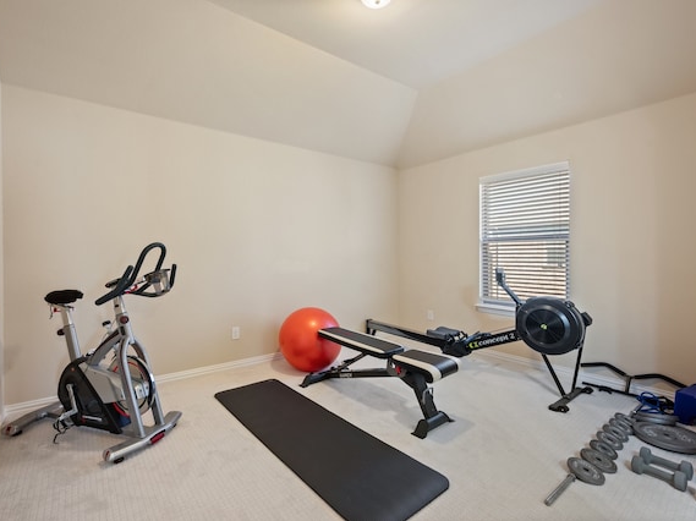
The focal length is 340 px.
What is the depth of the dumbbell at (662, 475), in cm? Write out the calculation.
Opposite edges: (630, 462), (687, 484)
Actual span ≈ 31.3 cm
Span in the image = sqrt((687 - 630)^2 + (484 - 462)^2) = 61 px
Depth = focal length * actual span / span in the image = 340 * 31.3 / 61 = 174.5 cm
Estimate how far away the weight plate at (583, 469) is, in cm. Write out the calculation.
Opposite edges: (567, 460), (604, 482)
Actual span ≈ 22.6 cm
Span in the image = sqrt((604 - 567)^2 + (482 - 460)^2) = 43 px
Depth = focal length * actual span / span in the image = 340 * 22.6 / 43 = 178.7 cm
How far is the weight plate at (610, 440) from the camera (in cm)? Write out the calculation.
Opposite edges: (595, 433), (623, 448)
Actual span ≈ 19.2 cm
Span in the image = sqrt((623 - 595)^2 + (448 - 433)^2) = 32 px
Depth = focal length * actual span / span in the image = 340 * 19.2 / 32 = 204.0 cm
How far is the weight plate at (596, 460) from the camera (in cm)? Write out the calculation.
Opposite edges: (581, 449), (616, 472)
Actual span ≈ 22.9 cm
Span in the image = sqrt((616 - 581)^2 + (472 - 449)^2) = 42 px
Depth = focal length * actual span / span in the image = 340 * 22.9 / 42 = 185.4 cm
